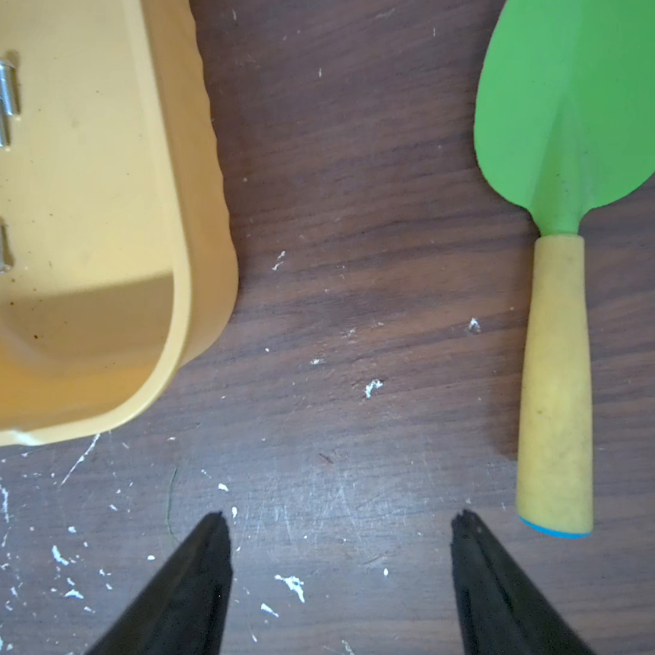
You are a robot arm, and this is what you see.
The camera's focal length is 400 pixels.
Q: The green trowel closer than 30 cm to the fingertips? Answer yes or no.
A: yes
